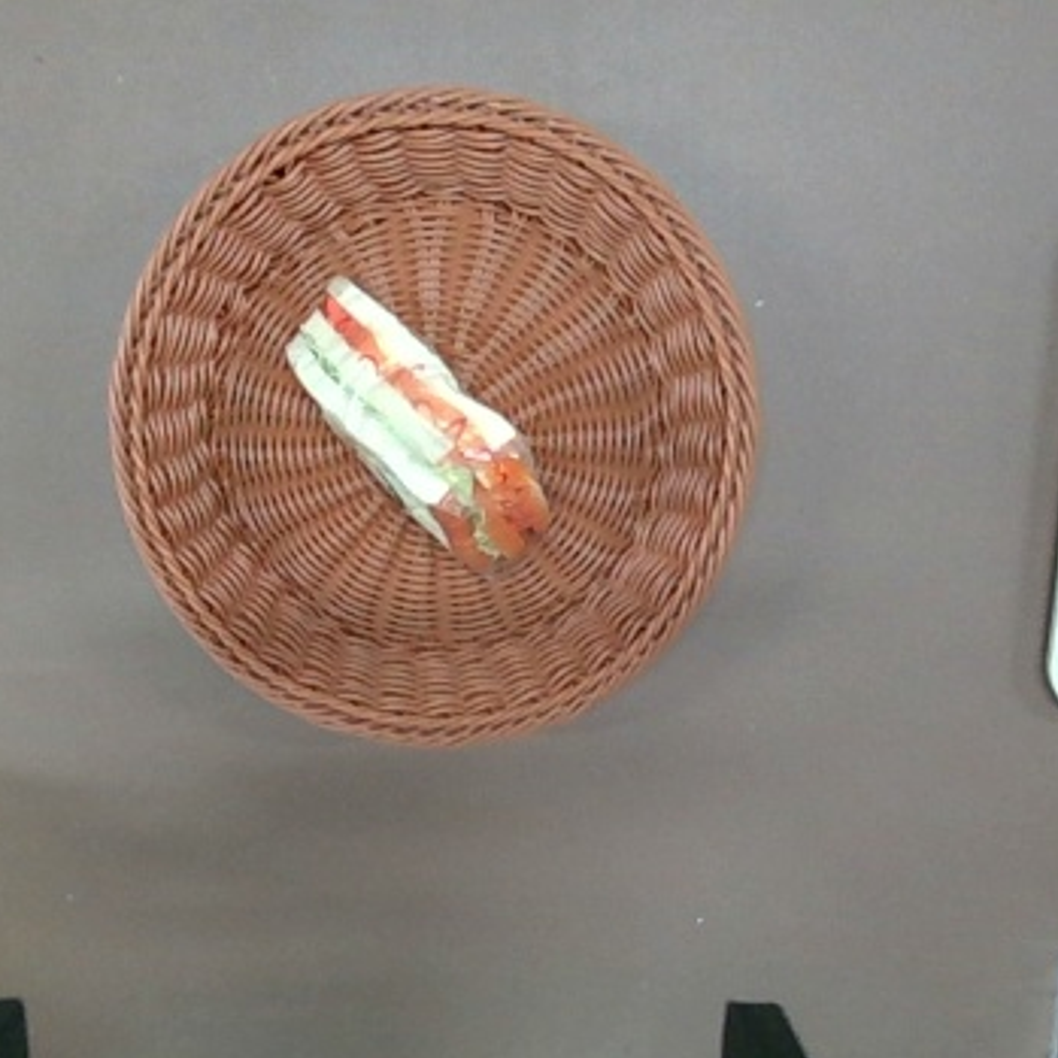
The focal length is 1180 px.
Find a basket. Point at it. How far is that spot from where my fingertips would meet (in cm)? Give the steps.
Where the fingertips would meet: pixel (385, 1020), depth ≈ 16.3 cm
Basket: pixel (547, 265), depth ≈ 55.4 cm
Ahead = object depth - fingertip depth = 55.4 - 16.3 = 39.1 cm
Right of the fingertips ≈ 4.7 cm
Down from the fingertips ≈ -23.1 cm
Straight-line distance = sqrt(ahead^2 + right^2 + down^2) = sqrt(39.1^2 + 4.7^2 + (-23.1)^2) = 45.7 cm
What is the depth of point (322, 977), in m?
0.66
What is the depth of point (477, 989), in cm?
66.2
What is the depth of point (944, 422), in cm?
57.9
